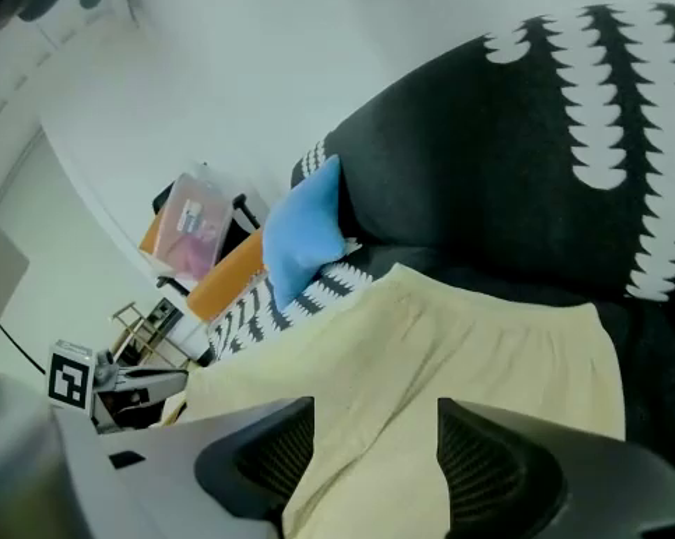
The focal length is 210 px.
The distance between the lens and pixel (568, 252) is 5.6 inches.
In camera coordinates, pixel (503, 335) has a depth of 5.9 inches.
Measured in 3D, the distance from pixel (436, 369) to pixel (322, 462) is 5.7 inches.
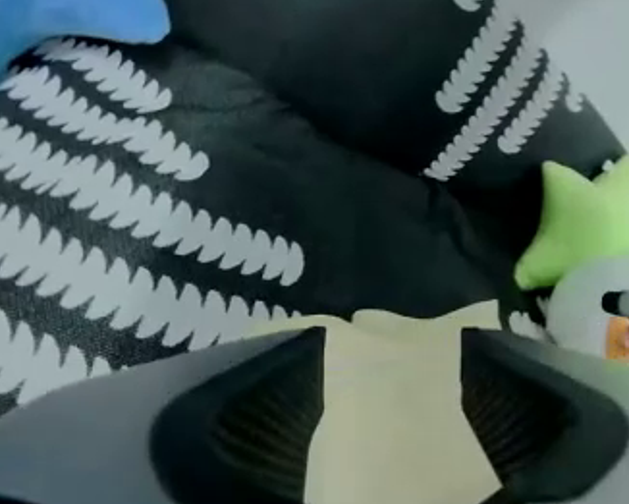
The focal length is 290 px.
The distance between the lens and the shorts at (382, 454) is 7.4 inches.
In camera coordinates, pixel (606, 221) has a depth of 12.4 inches.
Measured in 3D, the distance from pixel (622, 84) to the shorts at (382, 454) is 28.0 inches.
